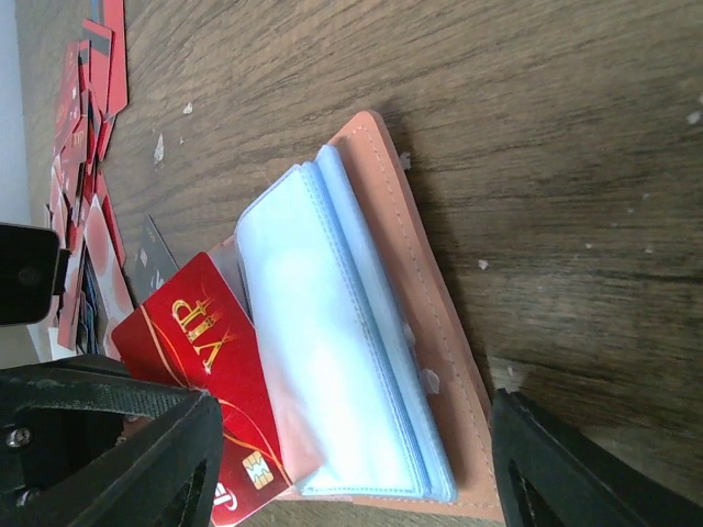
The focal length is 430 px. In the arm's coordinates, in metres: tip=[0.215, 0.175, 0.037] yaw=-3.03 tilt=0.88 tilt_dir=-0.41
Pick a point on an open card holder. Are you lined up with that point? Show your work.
Open card holder: at (379, 209)
Spot straight below the gripper: (403, 400)
Error right in the picture: about -0.009 m
Error up in the picture: about 0.048 m
Picture right, in the arm's axes = (cos(yaw), sin(yaw)) = (cos(-3.03), sin(-3.03)) = (-0.994, -0.111)
Picture up, in the arm's axes = (-sin(yaw), cos(yaw)) = (0.111, -0.994)
Move = error right * picture right + error up * picture up = -0.009 * (-0.994, -0.111) + 0.048 * (0.111, -0.994) = (0.014, -0.047) m
Goal = tip + move = (0.215, 0.175) + (0.014, -0.047) = (0.229, 0.128) m
Length of the move = sqrt(0.014^2 + (-0.047)^2) = 0.049 m
Lined up (within 0.02 m)? 0.049 >= 0.02, so no
